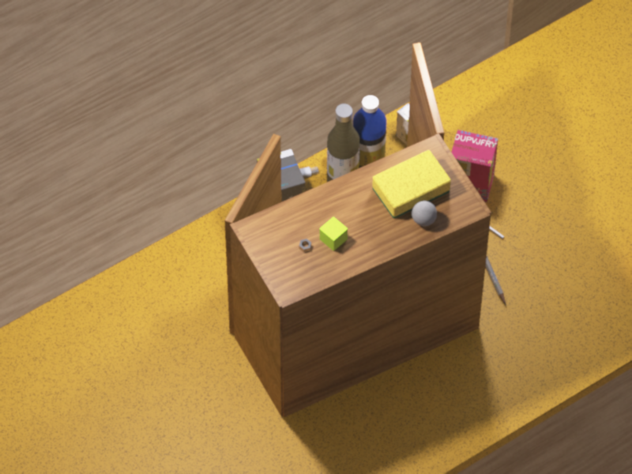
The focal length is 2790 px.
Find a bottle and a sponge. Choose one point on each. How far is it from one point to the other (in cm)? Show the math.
Bottle: pixel (342, 144), depth ≈ 513.7 cm
Sponge: pixel (411, 183), depth ≈ 477.4 cm
Offset in the image plane ≈ 13.9 cm
Depth offset = 513.7 - 477.4 = 36.3 cm
Total distance = sqrt(offset in the image plane^2 + depth offset^2) = sqrt(13.9^2 + 36.3^2) = 38.9 cm
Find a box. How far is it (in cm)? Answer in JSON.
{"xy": [476, 159], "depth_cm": 515.9}
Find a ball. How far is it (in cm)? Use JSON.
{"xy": [424, 213], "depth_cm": 473.8}
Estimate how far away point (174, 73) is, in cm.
627.7
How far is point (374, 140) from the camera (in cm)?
518.8
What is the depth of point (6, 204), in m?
6.086
